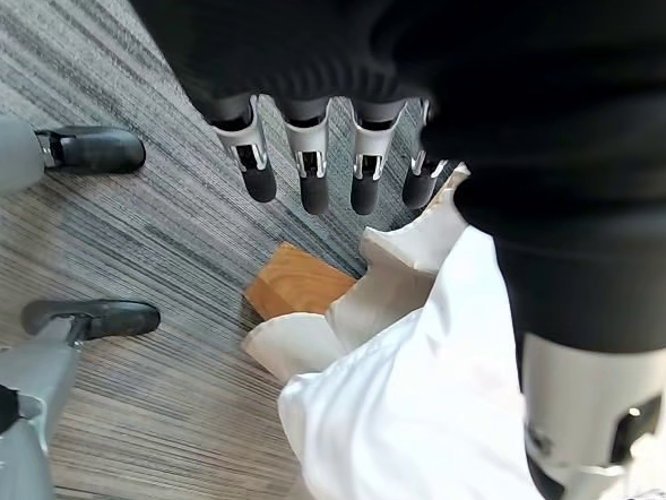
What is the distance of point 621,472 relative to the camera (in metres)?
0.08

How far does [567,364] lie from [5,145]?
1.544 feet

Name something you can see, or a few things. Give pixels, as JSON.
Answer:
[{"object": "wooden bed leg", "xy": [294, 285]}]

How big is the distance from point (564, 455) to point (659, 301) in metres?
0.04

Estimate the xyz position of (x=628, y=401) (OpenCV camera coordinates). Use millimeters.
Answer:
(59, 30, 68)

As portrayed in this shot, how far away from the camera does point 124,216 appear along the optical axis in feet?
1.79

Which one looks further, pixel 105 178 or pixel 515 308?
pixel 105 178

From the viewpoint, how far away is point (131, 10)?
0.49 m

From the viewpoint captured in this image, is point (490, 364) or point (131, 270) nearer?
point (490, 364)

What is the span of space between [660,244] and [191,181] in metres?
0.59

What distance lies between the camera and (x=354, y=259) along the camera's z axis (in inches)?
29.01

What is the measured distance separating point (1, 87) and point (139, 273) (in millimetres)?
284

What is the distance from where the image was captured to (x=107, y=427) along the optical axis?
0.60 meters

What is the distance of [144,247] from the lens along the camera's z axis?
0.56m

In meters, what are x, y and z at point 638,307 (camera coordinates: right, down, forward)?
(0.054, 0.010, 0.062)

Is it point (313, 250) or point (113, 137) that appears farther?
point (313, 250)

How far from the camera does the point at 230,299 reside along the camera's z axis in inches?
25.10

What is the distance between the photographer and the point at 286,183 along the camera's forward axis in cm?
63.0
